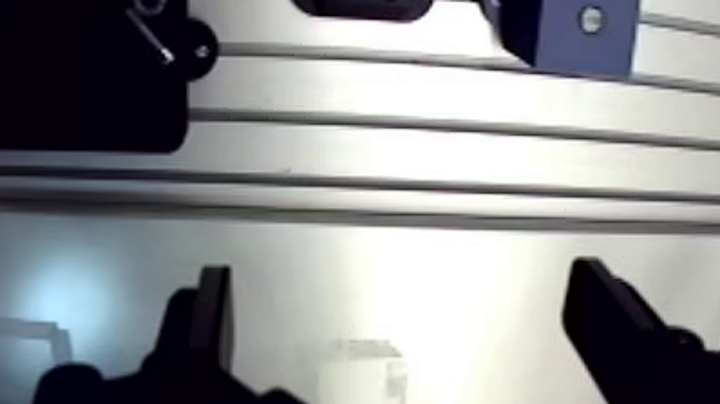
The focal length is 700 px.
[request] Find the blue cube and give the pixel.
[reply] 572,13
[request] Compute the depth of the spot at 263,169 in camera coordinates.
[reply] Maybe 52.3 centimetres.
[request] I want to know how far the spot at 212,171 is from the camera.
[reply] It's 52.1 centimetres away.
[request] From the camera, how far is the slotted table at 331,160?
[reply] Close to 52.7 centimetres.
